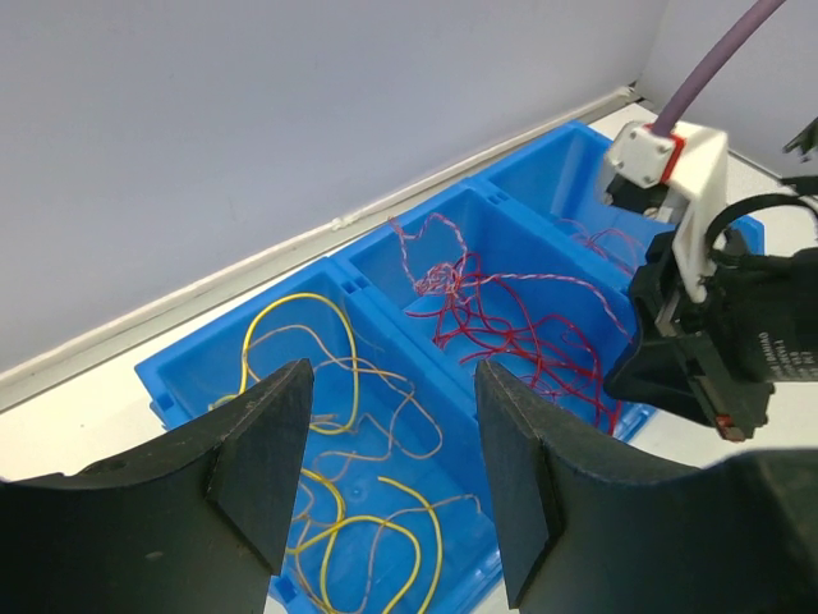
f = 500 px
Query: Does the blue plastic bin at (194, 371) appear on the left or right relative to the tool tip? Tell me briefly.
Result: My answer: left.
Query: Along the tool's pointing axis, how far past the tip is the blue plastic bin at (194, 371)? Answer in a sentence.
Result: I'd say 10.0 cm.
